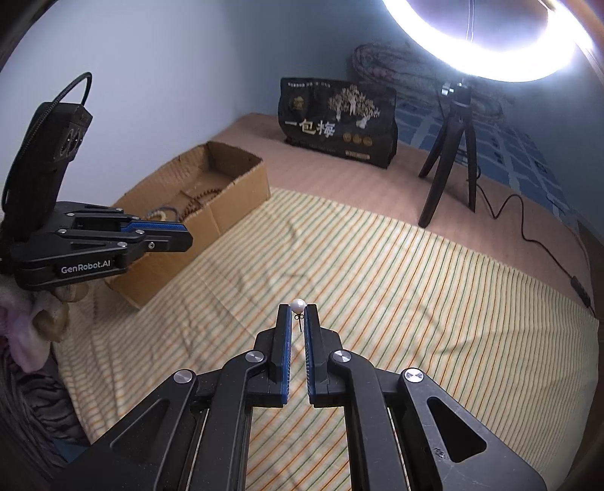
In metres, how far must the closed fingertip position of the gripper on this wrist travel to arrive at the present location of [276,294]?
0.11

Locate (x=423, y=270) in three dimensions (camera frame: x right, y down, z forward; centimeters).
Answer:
(14.2, 2.2, 23.3)

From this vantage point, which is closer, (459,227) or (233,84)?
(459,227)

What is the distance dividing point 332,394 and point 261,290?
18.2 centimetres

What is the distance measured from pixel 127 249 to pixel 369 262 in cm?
22.8

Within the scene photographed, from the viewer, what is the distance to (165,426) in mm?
42

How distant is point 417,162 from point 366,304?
0.33 metres

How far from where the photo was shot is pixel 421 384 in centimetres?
5.9

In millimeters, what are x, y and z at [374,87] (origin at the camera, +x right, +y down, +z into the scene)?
(123, -262, 289)

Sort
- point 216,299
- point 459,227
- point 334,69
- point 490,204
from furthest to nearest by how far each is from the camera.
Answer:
1. point 334,69
2. point 490,204
3. point 459,227
4. point 216,299

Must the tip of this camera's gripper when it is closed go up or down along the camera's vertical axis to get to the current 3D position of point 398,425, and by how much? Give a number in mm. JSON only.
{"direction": "down", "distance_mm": 22}

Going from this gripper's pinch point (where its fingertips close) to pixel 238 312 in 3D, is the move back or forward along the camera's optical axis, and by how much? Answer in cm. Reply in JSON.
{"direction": "forward", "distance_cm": 9.6}

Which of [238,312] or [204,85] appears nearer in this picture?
[238,312]

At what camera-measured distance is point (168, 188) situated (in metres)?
0.35

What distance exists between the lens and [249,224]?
308mm

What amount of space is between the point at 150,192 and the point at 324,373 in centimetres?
39.0

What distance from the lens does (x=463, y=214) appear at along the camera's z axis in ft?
0.95

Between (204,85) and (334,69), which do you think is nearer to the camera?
(204,85)

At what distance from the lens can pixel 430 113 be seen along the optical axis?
647mm

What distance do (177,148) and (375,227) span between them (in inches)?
19.75

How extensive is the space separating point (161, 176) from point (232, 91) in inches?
14.44

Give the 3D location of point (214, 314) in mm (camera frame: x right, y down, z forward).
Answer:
(-87, 67, 226)

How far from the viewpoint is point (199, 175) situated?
0.39 metres

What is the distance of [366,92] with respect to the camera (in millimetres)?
304

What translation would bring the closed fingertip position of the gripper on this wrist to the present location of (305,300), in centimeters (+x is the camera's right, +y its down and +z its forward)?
(0.7, 1.2, 9.8)

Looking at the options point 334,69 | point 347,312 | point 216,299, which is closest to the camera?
point 347,312

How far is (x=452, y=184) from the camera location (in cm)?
33.8
